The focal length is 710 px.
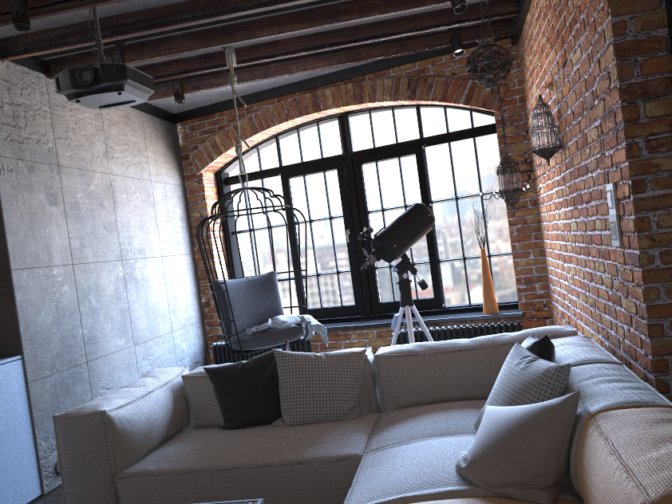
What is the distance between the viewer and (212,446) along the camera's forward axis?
3.23 meters

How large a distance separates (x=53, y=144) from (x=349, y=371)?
2.67 meters

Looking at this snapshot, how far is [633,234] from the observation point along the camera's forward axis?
2.65m

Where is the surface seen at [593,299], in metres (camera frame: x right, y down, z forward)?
(1.31, 0.24, 3.61)

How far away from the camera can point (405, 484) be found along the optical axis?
234 cm

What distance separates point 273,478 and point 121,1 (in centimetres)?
247

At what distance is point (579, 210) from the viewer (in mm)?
3679

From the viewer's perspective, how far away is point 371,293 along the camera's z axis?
646 cm

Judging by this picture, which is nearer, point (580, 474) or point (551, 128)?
point (580, 474)

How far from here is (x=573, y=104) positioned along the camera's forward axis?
11.5ft

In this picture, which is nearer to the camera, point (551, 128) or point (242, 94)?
point (551, 128)

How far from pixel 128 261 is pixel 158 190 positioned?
0.98 m

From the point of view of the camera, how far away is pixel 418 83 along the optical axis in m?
5.85

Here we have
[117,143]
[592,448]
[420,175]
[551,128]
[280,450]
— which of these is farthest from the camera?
[420,175]

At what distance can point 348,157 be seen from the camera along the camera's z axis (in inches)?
255

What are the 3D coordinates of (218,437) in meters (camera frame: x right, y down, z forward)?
(-0.56, 0.88, 3.35)

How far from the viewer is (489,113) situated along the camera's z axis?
583 centimetres

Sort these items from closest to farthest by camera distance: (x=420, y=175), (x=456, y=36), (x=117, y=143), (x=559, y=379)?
(x=559, y=379) < (x=456, y=36) < (x=117, y=143) < (x=420, y=175)

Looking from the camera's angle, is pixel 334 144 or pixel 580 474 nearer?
pixel 580 474

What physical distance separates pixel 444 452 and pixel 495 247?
41.6m

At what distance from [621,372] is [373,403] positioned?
144 cm

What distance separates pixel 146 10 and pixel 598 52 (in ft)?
8.39

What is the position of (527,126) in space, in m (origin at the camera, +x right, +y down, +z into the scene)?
(1.47, -0.97, 5.49)
